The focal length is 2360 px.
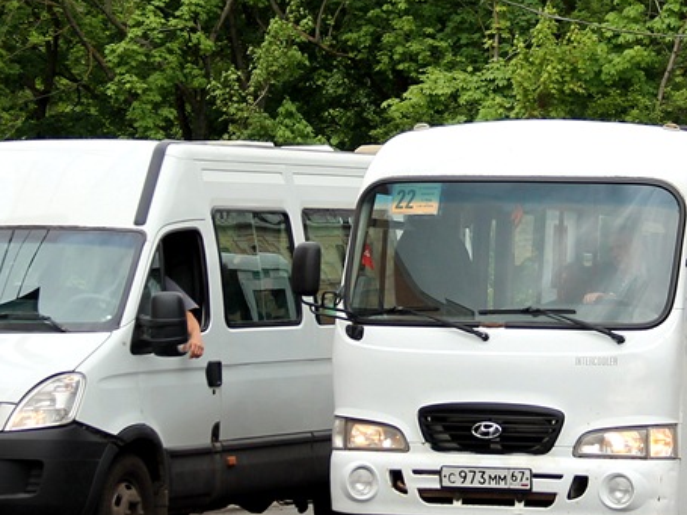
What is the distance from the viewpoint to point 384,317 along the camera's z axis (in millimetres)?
13118

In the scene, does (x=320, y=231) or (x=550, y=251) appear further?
(x=320, y=231)

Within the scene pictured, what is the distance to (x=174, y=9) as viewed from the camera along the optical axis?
4524cm

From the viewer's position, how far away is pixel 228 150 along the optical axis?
51.7ft

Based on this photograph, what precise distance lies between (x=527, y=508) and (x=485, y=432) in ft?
1.55

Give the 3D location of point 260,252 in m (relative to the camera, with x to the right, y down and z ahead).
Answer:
(-0.56, -0.03, 15.93)

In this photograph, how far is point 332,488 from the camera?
13.1 m

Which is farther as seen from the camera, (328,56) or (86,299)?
(328,56)

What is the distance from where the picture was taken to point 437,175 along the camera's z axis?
527 inches

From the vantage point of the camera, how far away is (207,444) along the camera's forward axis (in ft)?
49.1

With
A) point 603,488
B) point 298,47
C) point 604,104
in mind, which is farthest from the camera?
point 298,47

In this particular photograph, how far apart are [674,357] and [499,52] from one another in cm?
2789

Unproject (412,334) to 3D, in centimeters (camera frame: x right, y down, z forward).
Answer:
(38, 42, 1296)

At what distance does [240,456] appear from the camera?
15.4m

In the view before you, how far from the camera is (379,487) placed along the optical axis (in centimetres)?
1286

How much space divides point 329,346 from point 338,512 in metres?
3.88

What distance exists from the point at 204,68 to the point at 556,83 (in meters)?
14.2

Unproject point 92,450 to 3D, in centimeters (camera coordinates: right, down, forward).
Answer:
(-141, 109, 1350)

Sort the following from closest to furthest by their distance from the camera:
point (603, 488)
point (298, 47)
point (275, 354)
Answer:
point (603, 488)
point (275, 354)
point (298, 47)

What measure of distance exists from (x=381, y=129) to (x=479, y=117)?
5038 millimetres

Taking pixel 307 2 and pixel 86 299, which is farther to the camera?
pixel 307 2

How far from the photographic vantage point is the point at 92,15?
45.9 meters

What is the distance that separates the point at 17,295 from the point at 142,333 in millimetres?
788
